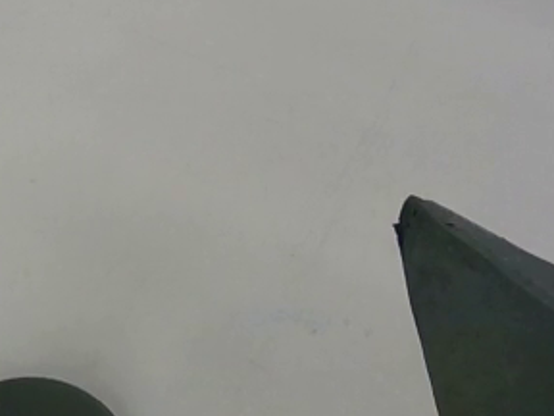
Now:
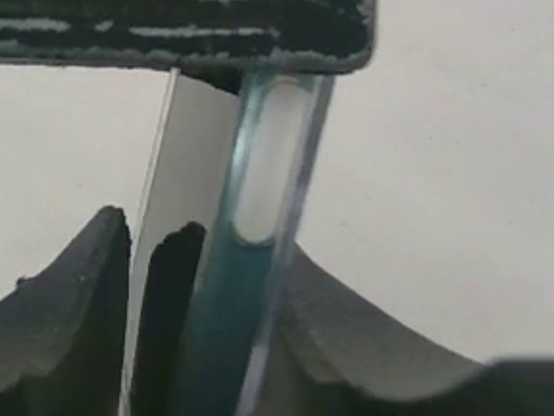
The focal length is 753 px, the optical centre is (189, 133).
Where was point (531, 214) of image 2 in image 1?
[206, 159]
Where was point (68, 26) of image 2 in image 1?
moved
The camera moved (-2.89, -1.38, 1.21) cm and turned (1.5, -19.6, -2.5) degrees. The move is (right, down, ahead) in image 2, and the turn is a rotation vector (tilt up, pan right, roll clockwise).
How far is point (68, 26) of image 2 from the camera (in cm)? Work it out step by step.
Same point in image 1: it moved, so can't triangulate
Depth ≈ 6.8 cm
